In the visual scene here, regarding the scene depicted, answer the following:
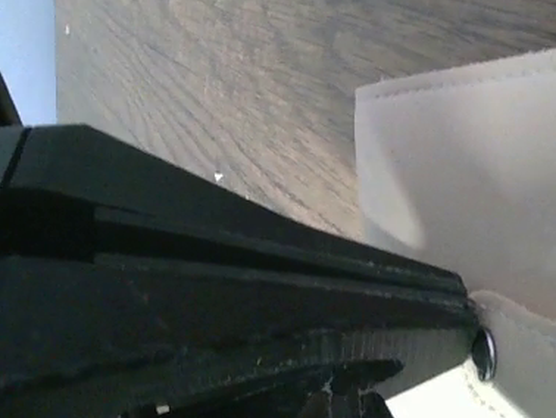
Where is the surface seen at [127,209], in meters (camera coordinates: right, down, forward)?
(-0.023, 0.000, 0.089)

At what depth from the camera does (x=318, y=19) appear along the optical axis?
0.172 meters

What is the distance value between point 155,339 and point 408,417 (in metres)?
0.099

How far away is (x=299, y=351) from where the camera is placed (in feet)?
0.280

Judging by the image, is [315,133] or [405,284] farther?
[315,133]

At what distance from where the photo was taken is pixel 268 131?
20.7 centimetres

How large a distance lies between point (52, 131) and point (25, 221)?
0.016m

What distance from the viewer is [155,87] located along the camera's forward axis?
307mm

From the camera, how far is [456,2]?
12.4cm

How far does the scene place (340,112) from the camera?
167mm

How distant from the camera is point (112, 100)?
387 mm

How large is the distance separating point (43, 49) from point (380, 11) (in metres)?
0.520

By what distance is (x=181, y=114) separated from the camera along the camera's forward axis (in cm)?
27.9

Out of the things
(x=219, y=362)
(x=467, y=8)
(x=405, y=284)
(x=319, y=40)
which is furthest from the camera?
(x=319, y=40)

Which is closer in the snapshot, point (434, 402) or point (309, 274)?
point (309, 274)

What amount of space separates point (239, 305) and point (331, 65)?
10.5 centimetres

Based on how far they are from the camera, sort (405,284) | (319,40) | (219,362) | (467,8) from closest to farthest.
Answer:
1. (219,362)
2. (405,284)
3. (467,8)
4. (319,40)

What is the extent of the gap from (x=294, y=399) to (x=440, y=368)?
28mm

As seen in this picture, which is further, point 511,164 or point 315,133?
point 315,133

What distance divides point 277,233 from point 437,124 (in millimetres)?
39

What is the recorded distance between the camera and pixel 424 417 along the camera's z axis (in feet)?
0.472

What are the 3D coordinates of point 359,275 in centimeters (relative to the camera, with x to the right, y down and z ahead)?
(1.4, 1.2, 9.8)

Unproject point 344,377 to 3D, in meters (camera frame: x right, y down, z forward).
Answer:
(0.012, 0.031, 0.104)
